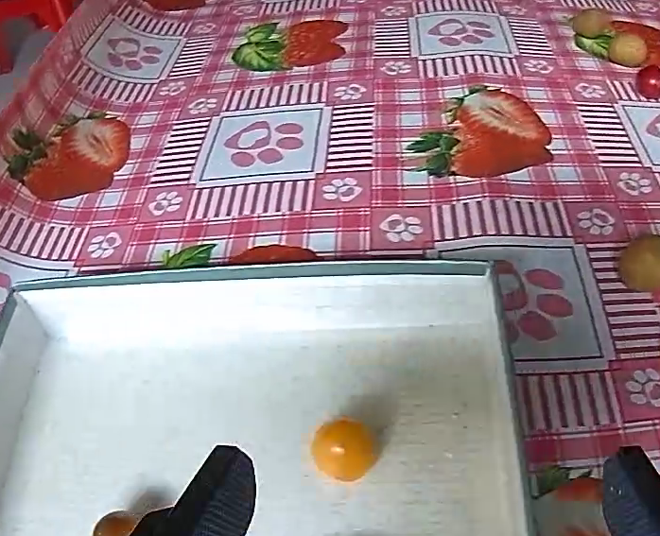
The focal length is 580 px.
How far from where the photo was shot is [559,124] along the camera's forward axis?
0.317 meters

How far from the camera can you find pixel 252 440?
0.689 ft

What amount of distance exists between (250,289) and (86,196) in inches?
6.21

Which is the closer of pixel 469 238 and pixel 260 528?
pixel 260 528

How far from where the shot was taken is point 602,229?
0.860 feet

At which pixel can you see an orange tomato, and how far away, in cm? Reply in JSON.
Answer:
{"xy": [342, 449], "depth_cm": 18.6}

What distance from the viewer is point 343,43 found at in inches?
15.88

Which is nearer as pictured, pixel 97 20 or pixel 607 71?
pixel 607 71

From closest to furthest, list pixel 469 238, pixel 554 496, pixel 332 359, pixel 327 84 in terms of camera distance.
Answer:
pixel 554 496 < pixel 332 359 < pixel 469 238 < pixel 327 84

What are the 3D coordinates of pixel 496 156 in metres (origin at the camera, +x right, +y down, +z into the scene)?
(0.088, -0.061, 0.300)

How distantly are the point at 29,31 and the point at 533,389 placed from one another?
2.270 metres

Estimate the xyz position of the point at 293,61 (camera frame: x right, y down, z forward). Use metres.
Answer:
(-0.029, -0.145, 0.395)

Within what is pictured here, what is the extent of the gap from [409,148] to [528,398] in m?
0.160

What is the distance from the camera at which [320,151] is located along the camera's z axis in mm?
323

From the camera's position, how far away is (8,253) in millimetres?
287

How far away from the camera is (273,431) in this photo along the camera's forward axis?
21.2 cm

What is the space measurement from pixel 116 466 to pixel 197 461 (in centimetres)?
3.5

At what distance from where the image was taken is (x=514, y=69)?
359 mm

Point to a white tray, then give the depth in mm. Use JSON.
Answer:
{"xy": [271, 288], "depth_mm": 226}
